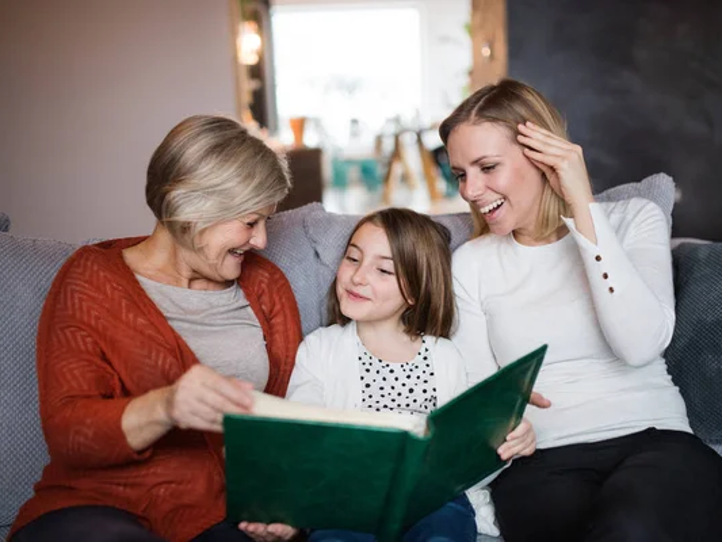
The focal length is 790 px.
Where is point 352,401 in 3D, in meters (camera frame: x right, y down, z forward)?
(-0.02, 0.27, 1.63)

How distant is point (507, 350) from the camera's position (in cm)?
166

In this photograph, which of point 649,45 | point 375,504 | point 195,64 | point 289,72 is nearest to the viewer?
point 375,504

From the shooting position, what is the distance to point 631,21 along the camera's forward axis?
4.04m

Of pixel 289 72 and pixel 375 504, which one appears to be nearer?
pixel 375 504

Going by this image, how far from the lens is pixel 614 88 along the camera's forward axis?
162 inches

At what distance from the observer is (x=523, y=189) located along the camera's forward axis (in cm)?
165

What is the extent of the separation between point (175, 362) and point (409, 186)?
924 centimetres

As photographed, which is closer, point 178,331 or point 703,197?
point 178,331

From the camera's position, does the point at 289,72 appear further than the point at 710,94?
Yes

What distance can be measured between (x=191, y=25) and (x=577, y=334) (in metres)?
3.93

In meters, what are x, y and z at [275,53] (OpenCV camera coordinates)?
(-1.36, -3.47, 12.59)

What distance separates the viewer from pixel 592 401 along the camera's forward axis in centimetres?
157

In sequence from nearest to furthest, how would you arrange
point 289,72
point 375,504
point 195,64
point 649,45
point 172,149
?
point 375,504, point 172,149, point 649,45, point 195,64, point 289,72

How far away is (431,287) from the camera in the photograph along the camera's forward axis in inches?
67.1

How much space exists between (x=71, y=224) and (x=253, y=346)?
11.9 feet

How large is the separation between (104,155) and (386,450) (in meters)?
4.22

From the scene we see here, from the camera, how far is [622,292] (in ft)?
4.78

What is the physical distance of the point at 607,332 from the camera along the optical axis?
1502mm

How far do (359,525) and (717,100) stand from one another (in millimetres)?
3677

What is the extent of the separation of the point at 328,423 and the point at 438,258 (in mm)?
779

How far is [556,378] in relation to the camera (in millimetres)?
1615

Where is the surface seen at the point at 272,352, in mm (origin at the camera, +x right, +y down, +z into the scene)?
(-185, 172, 1655)
